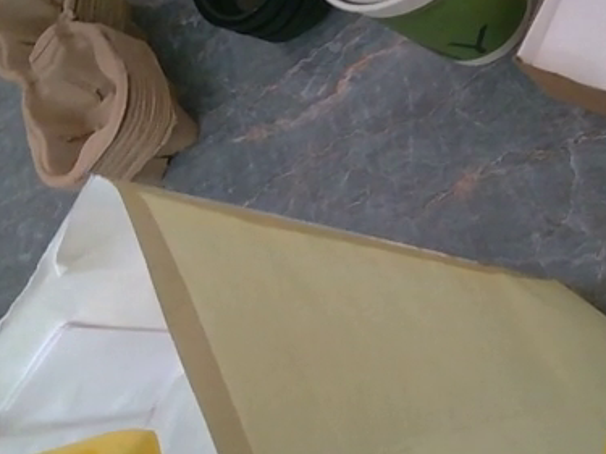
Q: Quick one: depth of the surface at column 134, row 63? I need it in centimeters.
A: 42.9
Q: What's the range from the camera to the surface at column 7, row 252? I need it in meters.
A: 0.630
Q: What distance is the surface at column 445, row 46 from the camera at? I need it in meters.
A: 0.321
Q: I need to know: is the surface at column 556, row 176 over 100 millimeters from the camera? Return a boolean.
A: True
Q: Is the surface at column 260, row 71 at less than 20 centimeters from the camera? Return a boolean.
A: False
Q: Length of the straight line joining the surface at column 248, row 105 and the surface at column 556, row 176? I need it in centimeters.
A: 23.2
